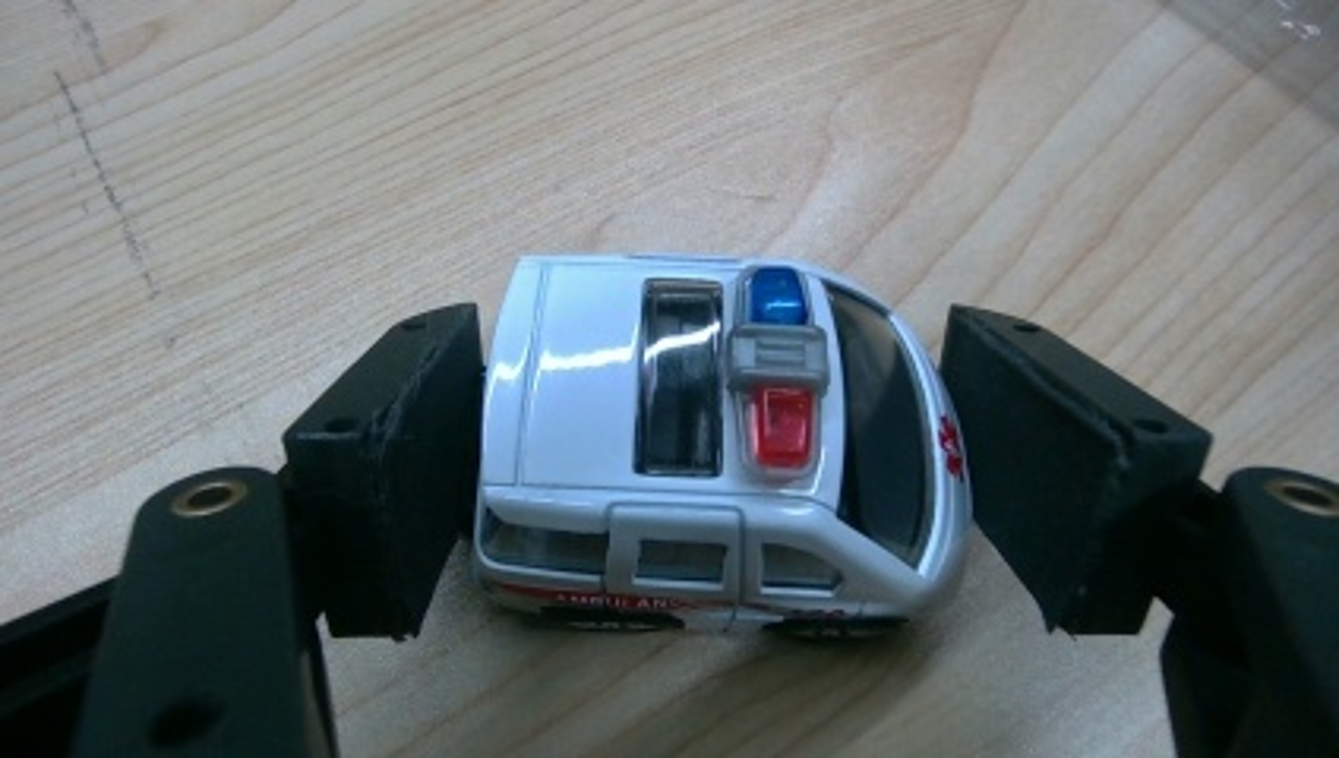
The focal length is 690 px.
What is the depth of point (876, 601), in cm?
7.9
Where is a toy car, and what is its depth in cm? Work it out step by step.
Location: (721, 465)
Edges: (483, 437), (960, 451)
Apparent size = √((960 - 483)² + (451 - 437)²) = 477 px
Physical size ≈ 5.8 cm
Distance = focal length · physical size / apparent size = 690 · 5.8 / 477 = 8.4 cm
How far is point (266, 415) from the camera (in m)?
0.106
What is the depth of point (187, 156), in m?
0.128
